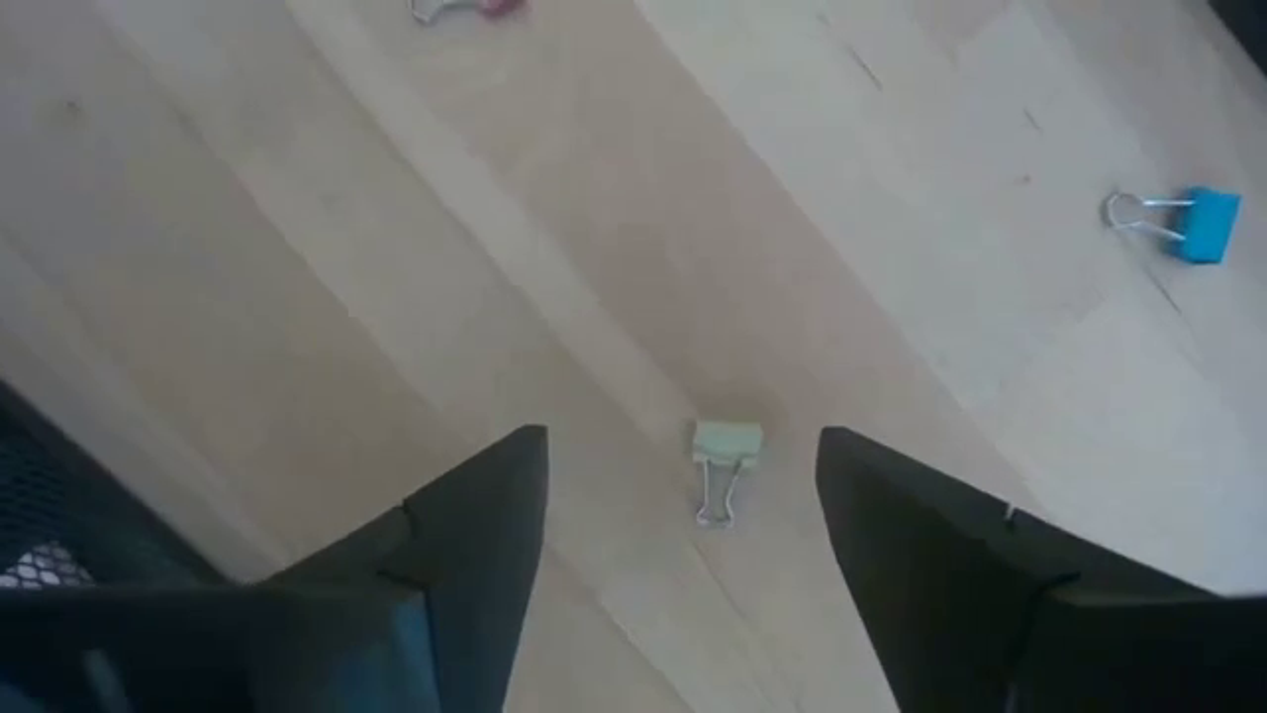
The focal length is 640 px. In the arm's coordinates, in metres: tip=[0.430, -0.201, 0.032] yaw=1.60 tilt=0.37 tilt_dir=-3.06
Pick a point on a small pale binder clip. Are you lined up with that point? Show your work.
Small pale binder clip: at (727, 440)
Going straight down, the gripper lands at: (681, 433)
Offset right in the image ≈ 0.010 m
Offset up in the image ≈ -0.001 m
Image right, in the arm's axes = (cos(yaw), sin(yaw)) = (cos(1.60), sin(1.60)) = (-0.029, 1.000)
Image up, in the arm's axes = (-sin(yaw), cos(yaw)) = (-1.000, -0.029)
Move = offset right × image right + offset up × image up = 0.010 × (-0.029, 1.000) + (-0.001) × (-1.000, -0.029) = (0.001, 0.010) m
Goal = tip + move = (0.430, -0.201) + (0.001, 0.010) = (0.431, -0.191) m
Length of the move = √(0.001² + 0.010²) = 0.010 m
Lined up (within 0.02 m)? 0.010 < 0.02, so yes
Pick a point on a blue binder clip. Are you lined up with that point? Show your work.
Blue binder clip: at (1178, 224)
Going straight down, the gripper lands at: (681, 433)
Offset right in the image ≈ 0.112 m
Offset up in the image ≈ 0.048 m
Image right, in the arm's axes = (cos(yaw), sin(yaw)) = (cos(1.60), sin(1.60)) = (-0.029, 1.000)
Image up, in the arm's axes = (-sin(yaw), cos(yaw)) = (-1.000, -0.029)
Move = offset right × image right + offset up × image up = 0.112 × (-0.029, 1.000) + 0.048 × (-1.000, -0.029) = (-0.051, 0.111) m
Goal = tip + move = (0.430, -0.201) + (-0.051, 0.111) = (0.379, -0.090) m
Length of the move = √((-0.051)² + 0.111²) = 0.122 m
Lined up (within 0.02 m)? 0.122 ≥ 0.02, so no
